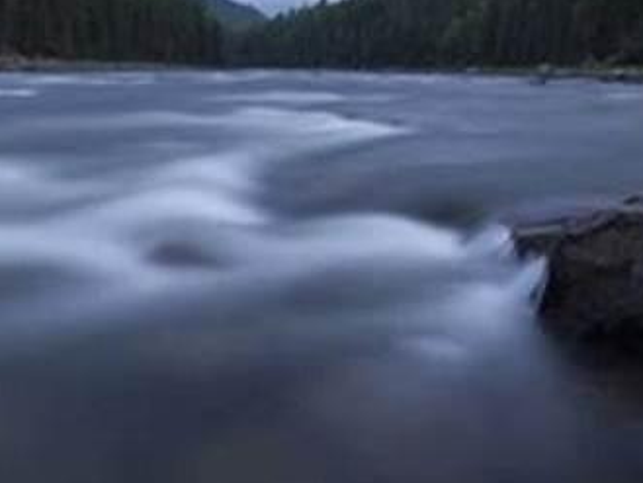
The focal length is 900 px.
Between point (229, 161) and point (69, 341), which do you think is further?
point (229, 161)

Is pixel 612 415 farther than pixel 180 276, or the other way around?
pixel 180 276

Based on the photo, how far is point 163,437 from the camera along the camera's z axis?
5.04 meters

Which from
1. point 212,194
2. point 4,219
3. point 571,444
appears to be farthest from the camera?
point 212,194

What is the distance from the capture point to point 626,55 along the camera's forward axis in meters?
71.2

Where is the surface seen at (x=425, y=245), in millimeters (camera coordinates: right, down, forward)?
(1050, 37, 9547)

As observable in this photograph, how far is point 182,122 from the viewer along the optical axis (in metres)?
22.3

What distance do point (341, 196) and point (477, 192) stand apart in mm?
1755

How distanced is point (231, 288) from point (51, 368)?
7.25ft

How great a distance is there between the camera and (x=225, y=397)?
5.66 meters

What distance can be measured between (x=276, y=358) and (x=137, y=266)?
2.72 m

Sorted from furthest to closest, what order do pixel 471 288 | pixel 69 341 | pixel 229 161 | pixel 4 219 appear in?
pixel 229 161 → pixel 4 219 → pixel 471 288 → pixel 69 341

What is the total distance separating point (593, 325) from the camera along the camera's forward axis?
21.0 feet

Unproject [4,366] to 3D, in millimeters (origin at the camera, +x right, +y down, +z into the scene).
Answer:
(-2157, 853, 5934)

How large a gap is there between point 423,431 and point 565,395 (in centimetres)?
99

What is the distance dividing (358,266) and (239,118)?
1585 centimetres

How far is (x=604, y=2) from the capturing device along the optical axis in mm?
76641

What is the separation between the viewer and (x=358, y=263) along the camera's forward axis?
8.82m

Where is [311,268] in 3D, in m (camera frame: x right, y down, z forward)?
(-0.11, 0.26, 8.62)

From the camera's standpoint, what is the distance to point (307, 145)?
17.9 meters

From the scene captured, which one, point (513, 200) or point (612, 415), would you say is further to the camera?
point (513, 200)

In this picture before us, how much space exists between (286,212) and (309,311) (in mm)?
4026

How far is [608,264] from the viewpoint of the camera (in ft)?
20.5
